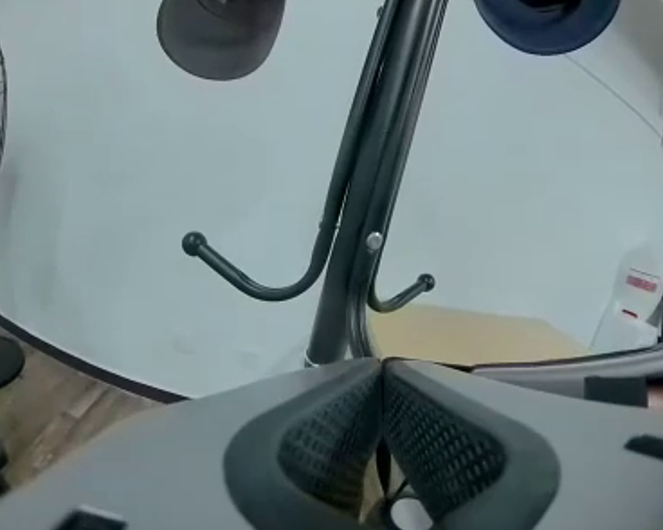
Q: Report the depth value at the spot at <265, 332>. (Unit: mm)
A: Looks like 1169 mm.
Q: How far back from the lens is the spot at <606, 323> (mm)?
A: The camera is 1240 mm from the spot at <606, 323>.
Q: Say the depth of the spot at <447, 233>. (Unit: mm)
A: Estimated at 1078 mm.
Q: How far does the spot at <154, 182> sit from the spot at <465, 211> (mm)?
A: Looks like 1284 mm.
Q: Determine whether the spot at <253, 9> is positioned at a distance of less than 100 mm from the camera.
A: No.
